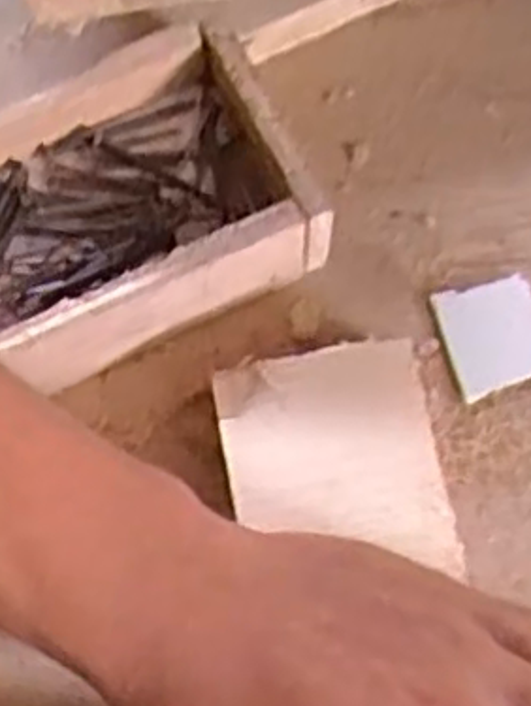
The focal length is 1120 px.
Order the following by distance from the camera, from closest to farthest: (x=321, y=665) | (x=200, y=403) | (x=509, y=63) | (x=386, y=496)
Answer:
(x=321, y=665) < (x=386, y=496) < (x=200, y=403) < (x=509, y=63)

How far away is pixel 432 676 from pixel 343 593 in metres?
0.035

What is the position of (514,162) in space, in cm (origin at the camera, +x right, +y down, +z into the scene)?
(8.7, -6.4, 40.3)

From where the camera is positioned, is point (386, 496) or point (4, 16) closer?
point (386, 496)

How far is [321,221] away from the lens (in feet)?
1.171

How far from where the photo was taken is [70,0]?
0.343 metres

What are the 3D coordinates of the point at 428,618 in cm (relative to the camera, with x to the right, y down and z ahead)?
(4.4, 7.2, 29.5)

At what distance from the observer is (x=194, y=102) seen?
1.270ft

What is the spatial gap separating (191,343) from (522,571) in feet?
0.434

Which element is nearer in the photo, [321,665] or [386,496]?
[321,665]

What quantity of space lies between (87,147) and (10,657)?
0.168 m

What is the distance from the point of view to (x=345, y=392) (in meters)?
0.353

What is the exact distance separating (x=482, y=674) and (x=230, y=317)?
156 mm

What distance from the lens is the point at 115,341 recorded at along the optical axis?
1.183 feet

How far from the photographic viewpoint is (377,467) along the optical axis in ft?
1.117

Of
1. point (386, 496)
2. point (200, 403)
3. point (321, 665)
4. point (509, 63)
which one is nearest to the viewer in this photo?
point (321, 665)

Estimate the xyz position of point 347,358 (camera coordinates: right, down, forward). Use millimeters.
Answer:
(26, 2, 357)

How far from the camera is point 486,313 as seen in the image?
379 millimetres

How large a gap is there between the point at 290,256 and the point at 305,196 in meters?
0.019

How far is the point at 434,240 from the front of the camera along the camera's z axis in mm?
392

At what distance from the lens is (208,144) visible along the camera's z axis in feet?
1.253

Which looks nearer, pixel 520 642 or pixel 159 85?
pixel 520 642

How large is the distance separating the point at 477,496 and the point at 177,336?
0.112m
